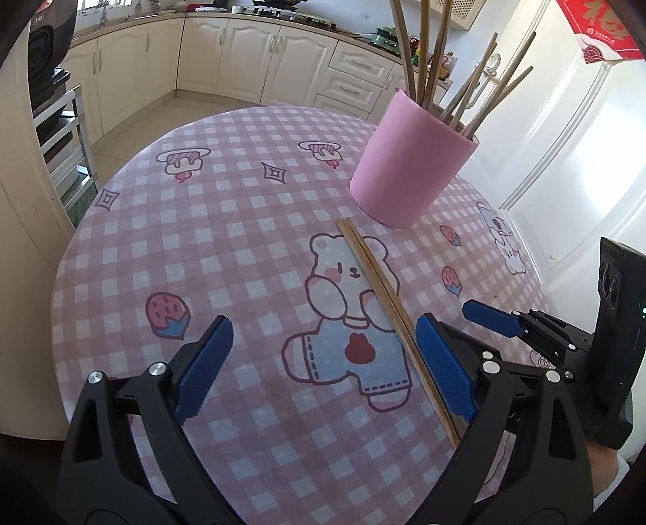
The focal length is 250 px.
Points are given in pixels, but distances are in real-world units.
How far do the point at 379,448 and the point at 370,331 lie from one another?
79 millimetres

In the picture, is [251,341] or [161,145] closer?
[251,341]

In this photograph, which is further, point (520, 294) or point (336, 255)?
point (520, 294)

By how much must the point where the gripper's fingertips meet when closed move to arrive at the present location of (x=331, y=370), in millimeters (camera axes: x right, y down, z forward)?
(4, 36, 3)

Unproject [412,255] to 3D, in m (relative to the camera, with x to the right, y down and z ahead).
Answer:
(0.079, 0.005, 0.216)

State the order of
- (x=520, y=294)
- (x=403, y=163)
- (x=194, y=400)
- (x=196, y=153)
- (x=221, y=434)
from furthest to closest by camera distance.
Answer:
1. (x=520, y=294)
2. (x=196, y=153)
3. (x=403, y=163)
4. (x=221, y=434)
5. (x=194, y=400)

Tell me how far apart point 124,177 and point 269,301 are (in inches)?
6.76

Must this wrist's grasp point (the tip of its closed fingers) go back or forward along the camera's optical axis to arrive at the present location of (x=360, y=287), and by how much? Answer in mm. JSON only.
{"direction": "forward", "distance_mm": 46}

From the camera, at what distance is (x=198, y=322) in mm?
124

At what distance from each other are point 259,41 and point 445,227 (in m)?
1.804

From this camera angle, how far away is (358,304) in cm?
16.7

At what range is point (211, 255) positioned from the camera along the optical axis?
0.497ft

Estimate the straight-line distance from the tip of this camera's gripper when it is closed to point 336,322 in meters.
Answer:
0.027

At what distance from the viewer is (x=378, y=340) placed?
0.509 feet

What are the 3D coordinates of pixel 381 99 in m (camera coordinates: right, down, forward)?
(0.394, -1.054, 1.500)

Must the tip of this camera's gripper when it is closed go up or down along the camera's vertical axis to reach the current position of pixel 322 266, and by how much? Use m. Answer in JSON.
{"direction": "up", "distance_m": 0.023}

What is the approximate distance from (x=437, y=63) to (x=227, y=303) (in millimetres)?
207

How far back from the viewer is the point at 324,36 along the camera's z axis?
119.4 centimetres

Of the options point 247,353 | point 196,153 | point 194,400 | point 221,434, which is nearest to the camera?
point 194,400

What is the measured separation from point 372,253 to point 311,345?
93 millimetres

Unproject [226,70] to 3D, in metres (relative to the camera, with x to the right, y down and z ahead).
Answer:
(-0.738, -1.337, 1.409)

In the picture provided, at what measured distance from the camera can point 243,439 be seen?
95 mm

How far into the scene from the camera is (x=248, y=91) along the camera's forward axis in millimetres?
1557

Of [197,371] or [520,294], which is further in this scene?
[520,294]

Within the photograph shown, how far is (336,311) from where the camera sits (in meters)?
0.159

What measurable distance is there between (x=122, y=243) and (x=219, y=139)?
0.149m

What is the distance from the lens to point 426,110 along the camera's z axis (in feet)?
0.487
